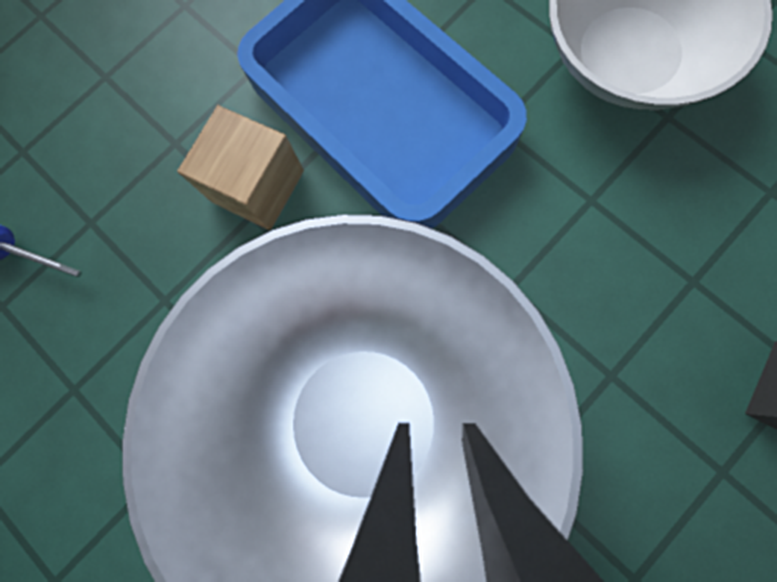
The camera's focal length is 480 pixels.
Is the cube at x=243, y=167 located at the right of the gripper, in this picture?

no

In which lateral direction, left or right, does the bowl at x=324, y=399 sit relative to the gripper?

Easy: left.

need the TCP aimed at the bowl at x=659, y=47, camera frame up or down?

Should be up.

